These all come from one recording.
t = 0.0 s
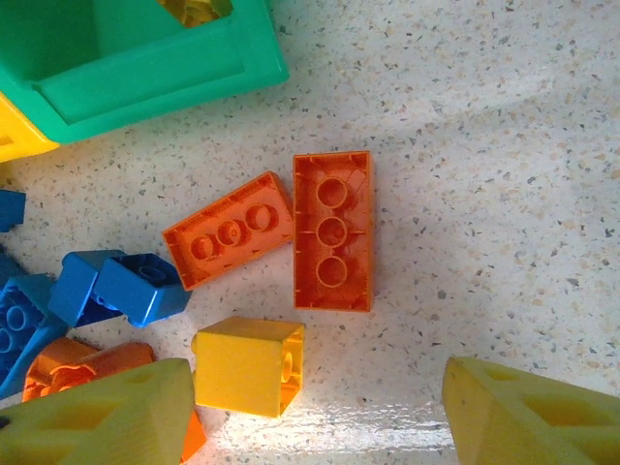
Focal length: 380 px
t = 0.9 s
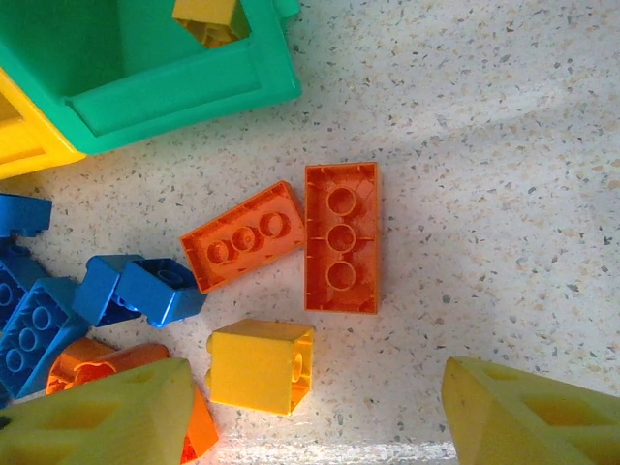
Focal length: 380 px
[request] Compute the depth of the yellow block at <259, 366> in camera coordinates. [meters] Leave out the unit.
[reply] 0.161
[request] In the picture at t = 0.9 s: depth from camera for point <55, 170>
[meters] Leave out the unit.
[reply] 0.240
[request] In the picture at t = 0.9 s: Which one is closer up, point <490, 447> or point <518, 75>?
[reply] point <490, 447>
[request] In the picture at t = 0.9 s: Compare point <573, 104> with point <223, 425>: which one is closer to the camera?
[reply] point <573, 104>
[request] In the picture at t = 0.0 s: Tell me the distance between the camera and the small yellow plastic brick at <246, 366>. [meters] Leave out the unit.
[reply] 0.153
